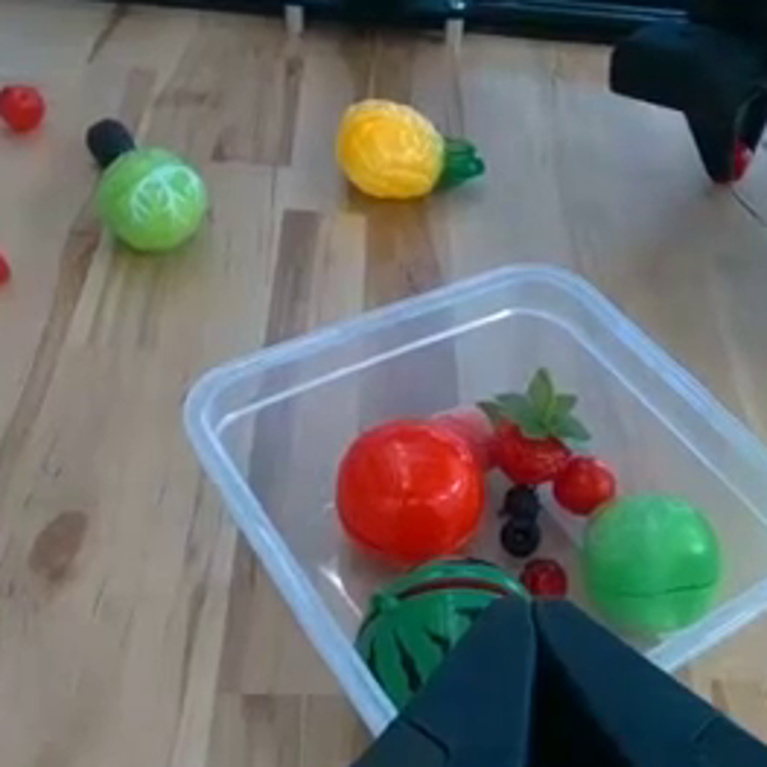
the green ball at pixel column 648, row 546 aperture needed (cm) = 4.5
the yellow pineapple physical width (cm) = 4.5
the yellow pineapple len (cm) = 6.8
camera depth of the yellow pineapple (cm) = 50.0
